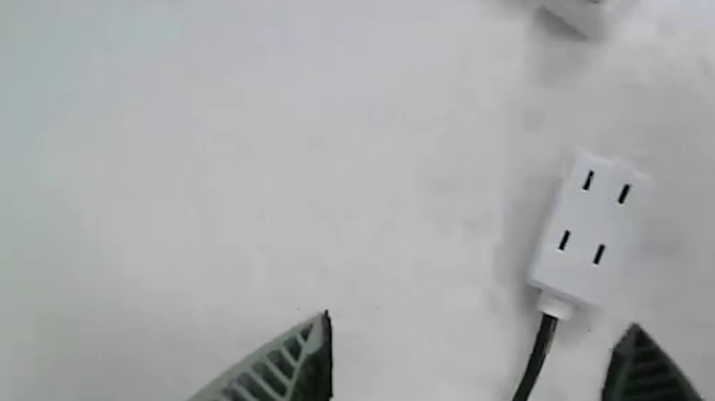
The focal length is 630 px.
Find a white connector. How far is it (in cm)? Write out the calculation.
Pixel: (587, 235)
Opposite edges: (558, 316), (617, 161)
Span in the image = sqrt((617 - 558)^2 + (316 - 161)^2) = 166 px
True span: about 5.5 cm
Depth = focal length * true span / span in the image = 630 * 5.5 / 166 = 20.9 cm
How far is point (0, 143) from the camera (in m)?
0.25
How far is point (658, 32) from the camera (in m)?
0.21
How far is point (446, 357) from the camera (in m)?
0.21
